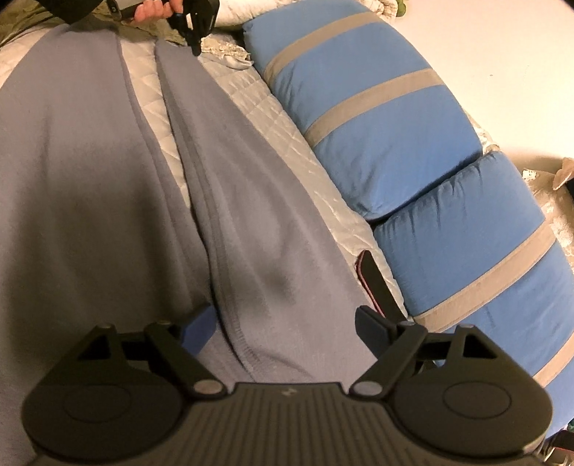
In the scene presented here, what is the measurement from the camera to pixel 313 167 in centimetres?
45.8

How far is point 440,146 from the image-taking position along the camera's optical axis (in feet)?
1.39

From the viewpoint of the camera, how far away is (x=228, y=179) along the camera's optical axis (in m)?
0.23

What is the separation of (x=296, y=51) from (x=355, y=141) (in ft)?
0.86

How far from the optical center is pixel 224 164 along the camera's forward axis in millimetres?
245

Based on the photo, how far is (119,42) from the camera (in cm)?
25.5

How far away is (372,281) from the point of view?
1.161ft

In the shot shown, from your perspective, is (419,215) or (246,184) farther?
(419,215)

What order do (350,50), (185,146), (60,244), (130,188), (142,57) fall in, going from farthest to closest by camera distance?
(350,50) > (142,57) > (185,146) > (130,188) > (60,244)

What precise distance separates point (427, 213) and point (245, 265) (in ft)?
1.13

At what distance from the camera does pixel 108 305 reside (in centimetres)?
11.2

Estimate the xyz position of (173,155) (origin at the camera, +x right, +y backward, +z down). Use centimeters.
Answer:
(-9.9, -21.7, -6.8)

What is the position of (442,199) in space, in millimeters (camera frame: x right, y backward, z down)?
(258, -398, -57)

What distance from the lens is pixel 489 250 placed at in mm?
347

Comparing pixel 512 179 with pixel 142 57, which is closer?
pixel 142 57

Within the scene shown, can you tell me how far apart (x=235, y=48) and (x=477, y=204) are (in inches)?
23.37

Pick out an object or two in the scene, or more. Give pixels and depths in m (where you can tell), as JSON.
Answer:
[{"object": "grey garment", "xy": [252, 230]}, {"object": "wider grey panel", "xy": [69, 172], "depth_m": 0.126}, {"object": "quilted white bed cover", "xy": [274, 117], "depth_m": 0.485}]

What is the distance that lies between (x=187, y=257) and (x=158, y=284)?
3.1 cm
